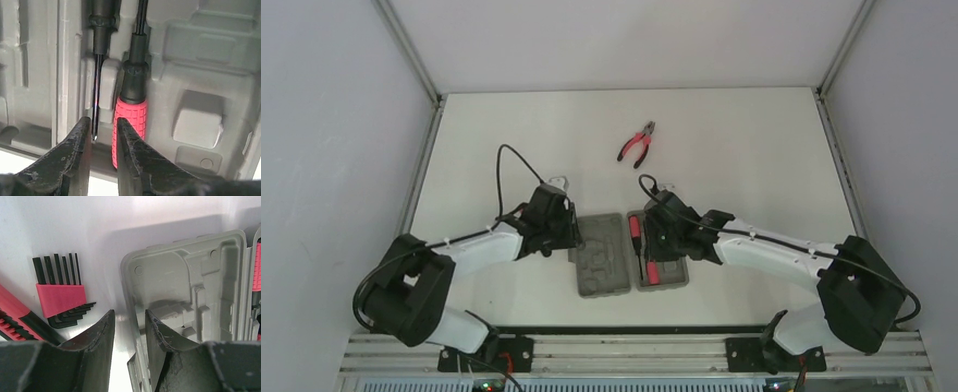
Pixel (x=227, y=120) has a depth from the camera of 7 inches.
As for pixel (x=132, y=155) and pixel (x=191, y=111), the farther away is pixel (x=191, y=111).
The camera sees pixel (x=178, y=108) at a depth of 7 inches.
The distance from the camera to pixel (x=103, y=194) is 10 inches.
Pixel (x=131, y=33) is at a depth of 7 inches.
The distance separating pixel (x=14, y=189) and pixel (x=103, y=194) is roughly 9 inches.
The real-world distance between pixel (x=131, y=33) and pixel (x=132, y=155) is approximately 4 inches.
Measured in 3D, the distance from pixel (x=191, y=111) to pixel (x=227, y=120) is 1 inch.
